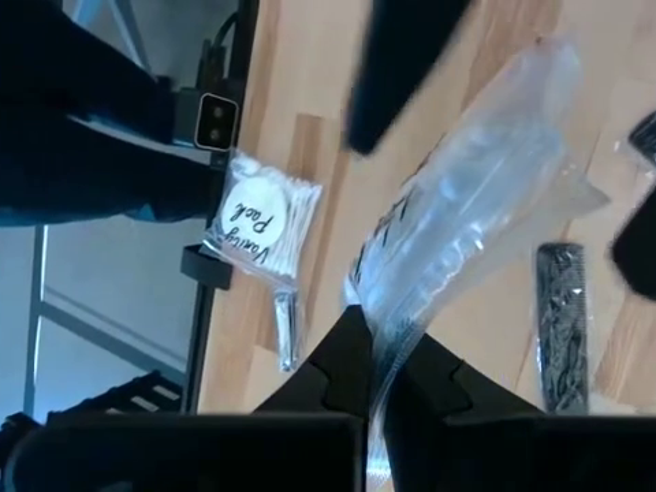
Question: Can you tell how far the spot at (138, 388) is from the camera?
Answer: 670 mm

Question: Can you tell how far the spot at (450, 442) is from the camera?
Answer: 55 mm

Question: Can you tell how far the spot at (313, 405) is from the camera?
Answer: 60 mm

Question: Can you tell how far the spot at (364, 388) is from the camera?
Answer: 66 mm

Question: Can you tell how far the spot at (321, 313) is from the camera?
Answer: 380 mm

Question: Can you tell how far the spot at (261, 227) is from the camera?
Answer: 359 mm

